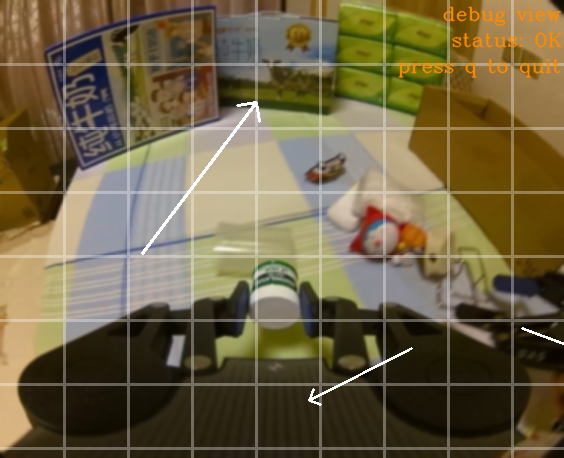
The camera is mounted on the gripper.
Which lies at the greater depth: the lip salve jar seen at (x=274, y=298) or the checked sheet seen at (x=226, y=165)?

The checked sheet

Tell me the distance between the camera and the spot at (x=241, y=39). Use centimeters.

~40.4cm

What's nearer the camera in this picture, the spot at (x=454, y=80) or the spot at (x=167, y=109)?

The spot at (x=167, y=109)

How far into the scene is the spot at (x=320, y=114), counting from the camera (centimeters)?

~49.8cm

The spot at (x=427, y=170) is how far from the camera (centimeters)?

~38.0cm

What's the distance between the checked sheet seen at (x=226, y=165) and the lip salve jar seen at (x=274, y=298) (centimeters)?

~27.5cm

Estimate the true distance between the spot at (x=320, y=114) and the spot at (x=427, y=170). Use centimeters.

~24.0cm

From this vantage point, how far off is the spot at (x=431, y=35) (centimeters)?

~38.4cm

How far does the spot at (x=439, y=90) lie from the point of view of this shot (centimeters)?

~33.6cm

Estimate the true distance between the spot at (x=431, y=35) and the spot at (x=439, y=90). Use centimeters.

~20.1cm

